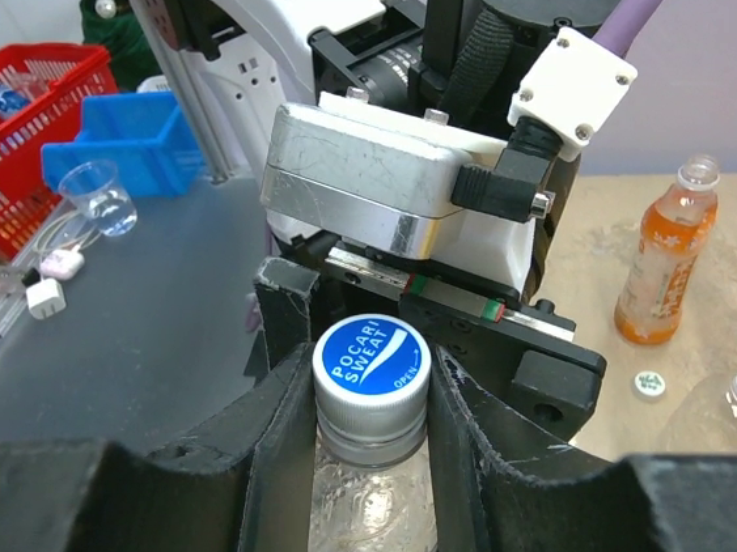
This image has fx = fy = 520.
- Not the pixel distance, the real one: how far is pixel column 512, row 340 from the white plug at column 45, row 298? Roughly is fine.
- about 76 centimetres
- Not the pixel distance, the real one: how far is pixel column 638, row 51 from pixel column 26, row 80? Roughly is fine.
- about 126 centimetres
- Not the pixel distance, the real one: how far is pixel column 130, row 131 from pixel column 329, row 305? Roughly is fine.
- about 90 centimetres
